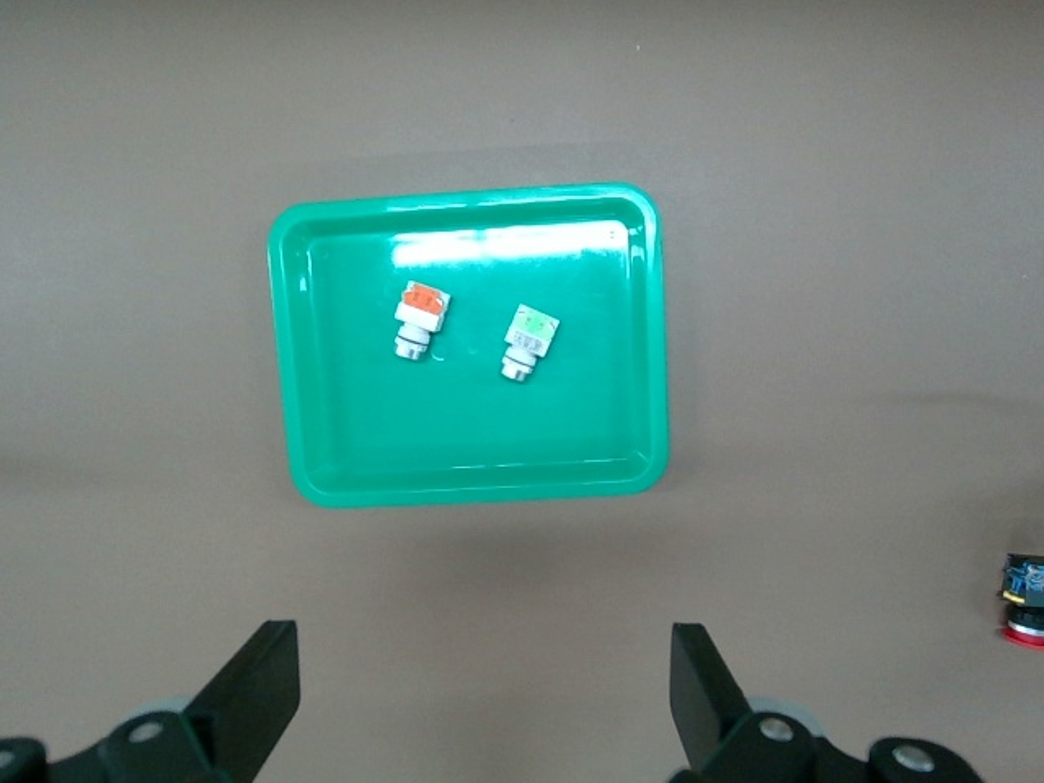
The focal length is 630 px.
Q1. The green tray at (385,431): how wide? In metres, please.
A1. 0.329 m.

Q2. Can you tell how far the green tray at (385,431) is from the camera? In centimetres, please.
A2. 57.8 cm.

